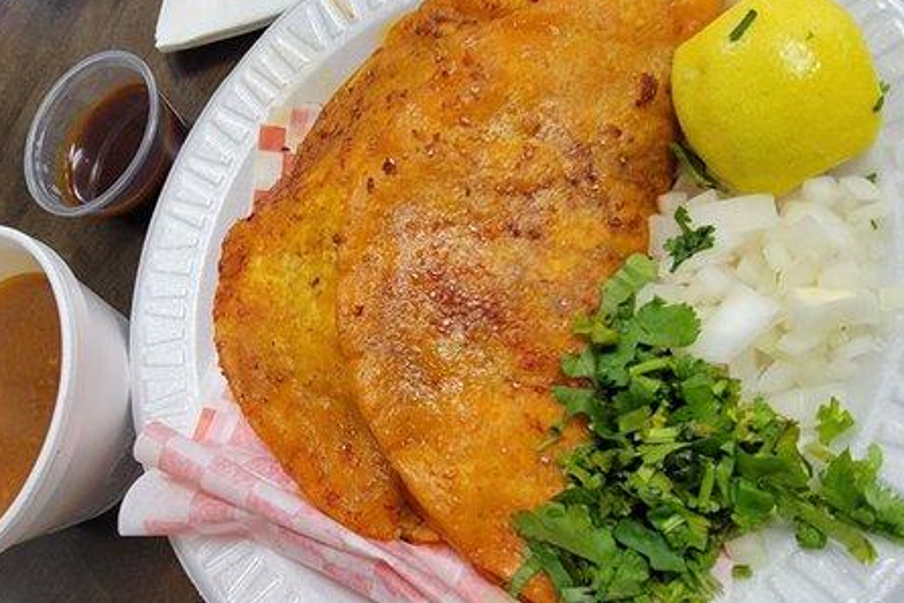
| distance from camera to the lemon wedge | 15.1 inches. |
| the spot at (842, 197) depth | 15.6 inches. |
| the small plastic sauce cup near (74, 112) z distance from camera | 18.9 inches. |
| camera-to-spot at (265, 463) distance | 16.7 inches. |
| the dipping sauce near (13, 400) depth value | 17.0 inches. |
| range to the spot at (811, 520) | 14.6 inches. |
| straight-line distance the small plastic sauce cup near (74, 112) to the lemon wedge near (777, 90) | 8.7 inches. |
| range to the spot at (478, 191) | 15.8 inches. |
